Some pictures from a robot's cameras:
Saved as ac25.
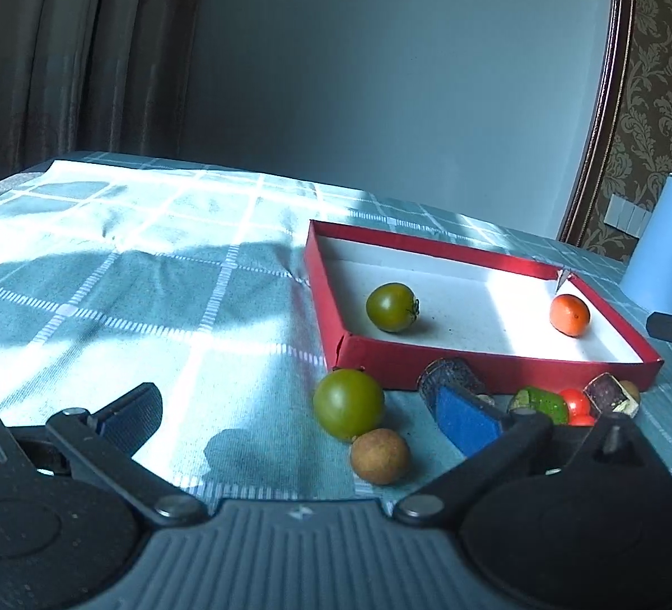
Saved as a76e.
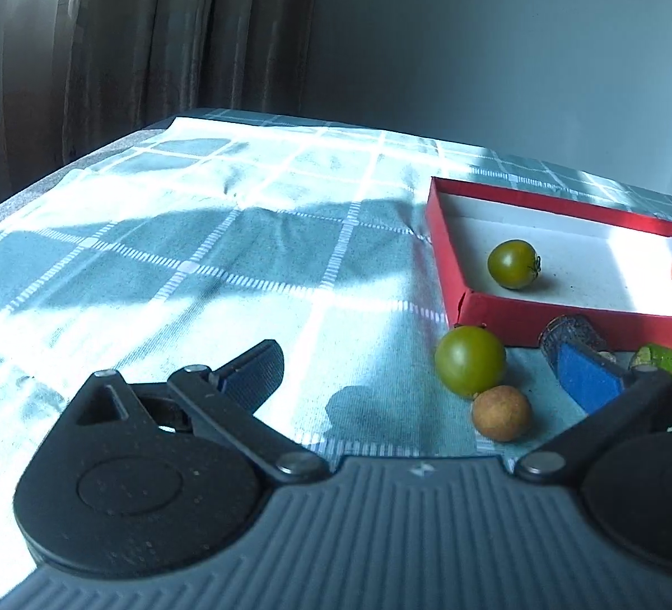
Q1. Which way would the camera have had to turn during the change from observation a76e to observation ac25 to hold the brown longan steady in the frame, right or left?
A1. left

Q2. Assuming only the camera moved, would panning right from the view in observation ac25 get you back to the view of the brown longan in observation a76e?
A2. no

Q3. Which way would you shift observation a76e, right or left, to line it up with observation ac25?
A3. left

